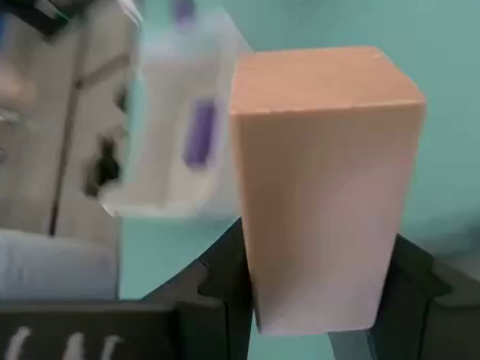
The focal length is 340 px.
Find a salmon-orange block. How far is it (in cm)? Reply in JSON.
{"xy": [323, 180], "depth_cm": 5.9}
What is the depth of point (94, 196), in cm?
40.4
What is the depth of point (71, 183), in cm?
196.4
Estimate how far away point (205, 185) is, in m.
0.38
